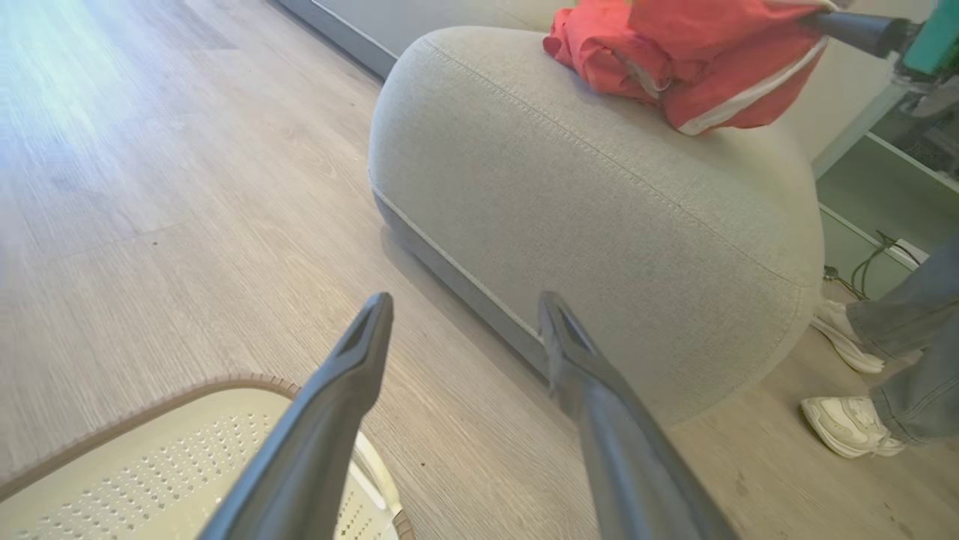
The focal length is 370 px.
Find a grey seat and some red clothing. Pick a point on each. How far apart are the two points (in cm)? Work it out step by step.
Grey seat: pixel (599, 210), depth ≈ 36.2 cm
Red clothing: pixel (675, 44), depth ≈ 33.0 cm
Difference in the image plane ≈ 16.2 cm
Depth difference = 36.2 − 33.0 = 3.2 cm
Straight-line distance = √(difference in the image plane² + depth difference²) = √(16.2² + 3.2²) = 16.5 cm
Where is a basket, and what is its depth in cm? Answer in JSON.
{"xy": [150, 464], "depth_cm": 27.2}
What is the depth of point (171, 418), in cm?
26.5
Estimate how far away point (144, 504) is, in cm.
28.1
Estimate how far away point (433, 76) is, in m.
0.439
